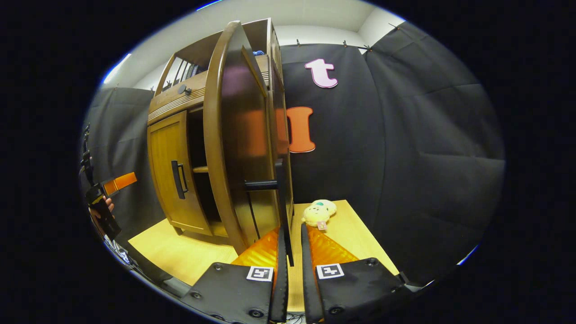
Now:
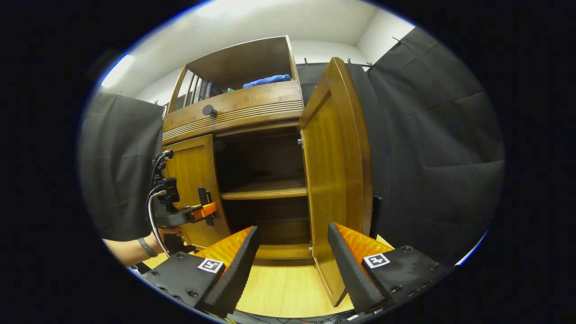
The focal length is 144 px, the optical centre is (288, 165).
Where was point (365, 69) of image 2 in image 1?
[362, 51]
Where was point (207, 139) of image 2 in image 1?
[182, 115]
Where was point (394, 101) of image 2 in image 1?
[391, 83]
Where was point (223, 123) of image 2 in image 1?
[195, 99]
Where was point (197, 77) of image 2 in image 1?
[186, 62]
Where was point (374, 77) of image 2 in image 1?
[371, 59]
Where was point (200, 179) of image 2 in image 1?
[176, 154]
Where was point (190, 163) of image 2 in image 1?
[168, 139]
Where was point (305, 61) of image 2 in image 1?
[297, 42]
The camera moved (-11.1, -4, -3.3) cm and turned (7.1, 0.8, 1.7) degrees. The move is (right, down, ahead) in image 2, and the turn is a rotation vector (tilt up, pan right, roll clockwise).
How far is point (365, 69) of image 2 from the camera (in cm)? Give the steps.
Same point in image 1: (362, 51)
Lens distortion: too large to triangulate
Depth by eye ≈ 89.5 cm
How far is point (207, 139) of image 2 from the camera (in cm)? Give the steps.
Same point in image 1: (182, 115)
Lens distortion: too large to triangulate
Depth by eye ≈ 42.5 cm
